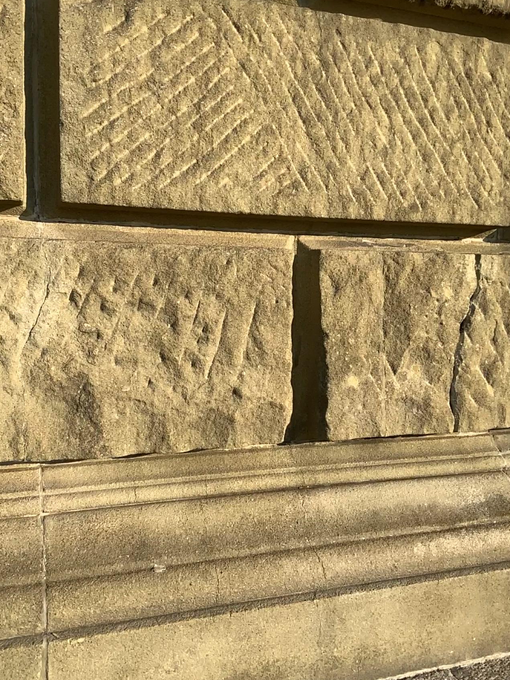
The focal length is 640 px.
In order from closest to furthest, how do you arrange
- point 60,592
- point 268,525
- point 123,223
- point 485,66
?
point 60,592 < point 123,223 < point 268,525 < point 485,66

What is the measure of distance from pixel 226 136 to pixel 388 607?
1089mm

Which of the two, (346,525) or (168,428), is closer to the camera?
(168,428)

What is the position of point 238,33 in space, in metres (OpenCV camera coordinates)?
(-0.03, -0.63, 1.31)

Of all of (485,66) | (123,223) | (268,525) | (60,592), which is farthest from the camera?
(485,66)

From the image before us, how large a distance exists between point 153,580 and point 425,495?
2.29ft

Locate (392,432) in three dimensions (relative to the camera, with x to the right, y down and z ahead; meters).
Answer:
(0.32, 0.22, 1.52)

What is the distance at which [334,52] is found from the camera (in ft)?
4.56

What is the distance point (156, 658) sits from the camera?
1.27 m

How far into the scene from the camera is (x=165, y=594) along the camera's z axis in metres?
1.27

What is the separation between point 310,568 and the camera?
4.53 feet

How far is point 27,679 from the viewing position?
1.18m

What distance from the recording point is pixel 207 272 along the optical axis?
135 cm

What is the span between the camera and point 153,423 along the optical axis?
4.36 feet

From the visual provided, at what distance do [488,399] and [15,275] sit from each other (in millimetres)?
1149

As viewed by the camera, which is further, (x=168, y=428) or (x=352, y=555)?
(x=352, y=555)

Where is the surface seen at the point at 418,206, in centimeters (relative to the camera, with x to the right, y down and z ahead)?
(38, -31, 149)

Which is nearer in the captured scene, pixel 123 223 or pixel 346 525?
pixel 123 223

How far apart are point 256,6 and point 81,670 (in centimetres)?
137

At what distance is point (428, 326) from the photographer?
153cm

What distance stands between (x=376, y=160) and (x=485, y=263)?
39 centimetres

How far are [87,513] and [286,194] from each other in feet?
2.62

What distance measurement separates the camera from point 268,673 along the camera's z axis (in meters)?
1.36
